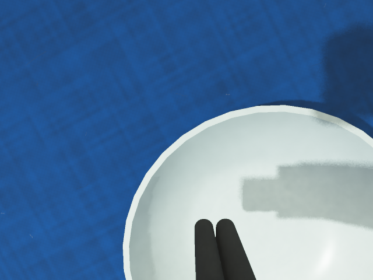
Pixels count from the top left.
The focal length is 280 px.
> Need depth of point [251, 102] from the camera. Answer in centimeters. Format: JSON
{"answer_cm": 17.7}
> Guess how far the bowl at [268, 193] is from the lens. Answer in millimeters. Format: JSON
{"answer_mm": 176}
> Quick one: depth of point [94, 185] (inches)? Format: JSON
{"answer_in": 7.3}
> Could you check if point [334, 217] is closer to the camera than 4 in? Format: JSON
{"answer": false}
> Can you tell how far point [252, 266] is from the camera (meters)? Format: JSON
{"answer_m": 0.180}
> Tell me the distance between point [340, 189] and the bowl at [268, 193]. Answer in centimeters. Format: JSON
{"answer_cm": 4.0}
